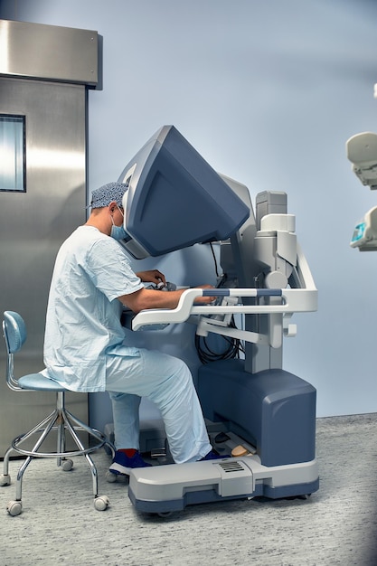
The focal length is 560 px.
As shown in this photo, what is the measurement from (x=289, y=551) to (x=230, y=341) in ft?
4.66

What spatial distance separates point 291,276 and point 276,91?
1377 millimetres

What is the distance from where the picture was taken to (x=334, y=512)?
2.34m

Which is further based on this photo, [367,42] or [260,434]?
[367,42]

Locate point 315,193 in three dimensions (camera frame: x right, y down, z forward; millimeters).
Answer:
(804, -567, 3512)

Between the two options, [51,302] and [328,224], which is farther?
[328,224]

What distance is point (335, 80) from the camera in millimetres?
3533

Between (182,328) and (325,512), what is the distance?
132 centimetres

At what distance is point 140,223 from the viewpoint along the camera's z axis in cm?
234

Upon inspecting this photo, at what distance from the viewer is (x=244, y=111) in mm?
3346

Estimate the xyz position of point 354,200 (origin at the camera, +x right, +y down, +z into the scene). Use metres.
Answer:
(1.08, -0.54, 3.61)

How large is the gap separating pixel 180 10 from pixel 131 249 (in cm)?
149

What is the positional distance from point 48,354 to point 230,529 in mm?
1065

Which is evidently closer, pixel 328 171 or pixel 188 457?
pixel 188 457

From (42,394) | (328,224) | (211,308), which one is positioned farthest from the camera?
(328,224)

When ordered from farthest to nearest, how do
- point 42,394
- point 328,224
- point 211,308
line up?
point 328,224 → point 42,394 → point 211,308

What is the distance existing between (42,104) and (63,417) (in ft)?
5.32

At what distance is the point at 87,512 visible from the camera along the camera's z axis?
2334 mm

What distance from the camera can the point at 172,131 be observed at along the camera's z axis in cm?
229

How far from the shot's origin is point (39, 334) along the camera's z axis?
2.98 m

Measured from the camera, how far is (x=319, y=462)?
2.93m

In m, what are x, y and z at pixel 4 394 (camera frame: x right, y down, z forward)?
(-0.97, 0.59, 2.96)

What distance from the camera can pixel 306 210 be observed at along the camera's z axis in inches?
137
